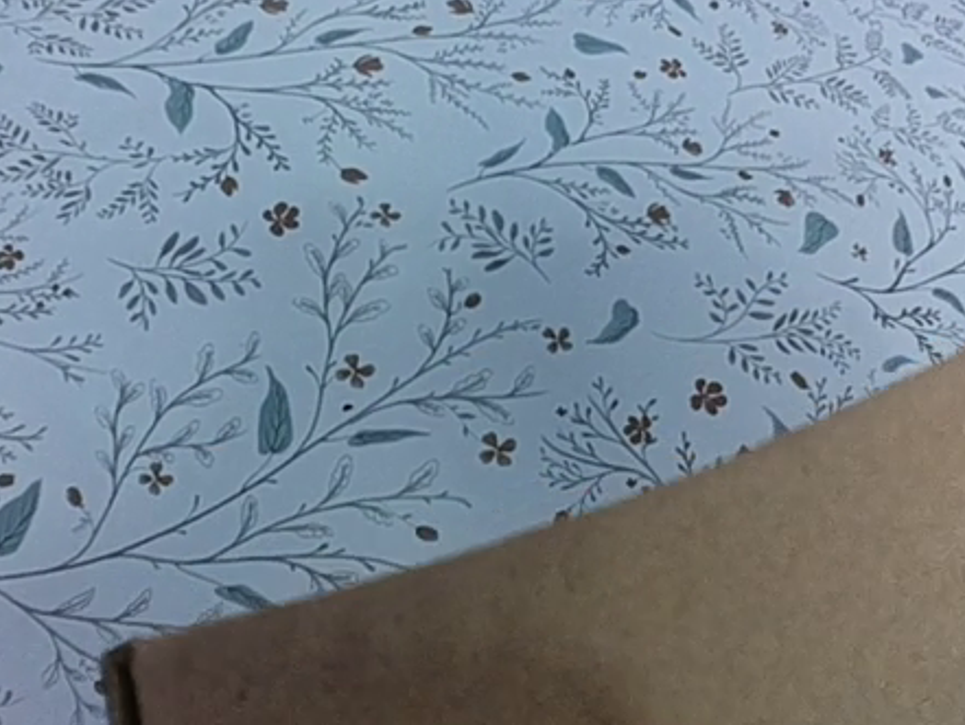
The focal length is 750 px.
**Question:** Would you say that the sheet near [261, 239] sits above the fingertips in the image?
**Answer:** yes

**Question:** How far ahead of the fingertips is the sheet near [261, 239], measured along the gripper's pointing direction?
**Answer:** 23 cm

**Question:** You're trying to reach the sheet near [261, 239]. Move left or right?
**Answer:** left

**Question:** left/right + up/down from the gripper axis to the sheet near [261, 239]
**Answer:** left 9 cm and down 3 cm

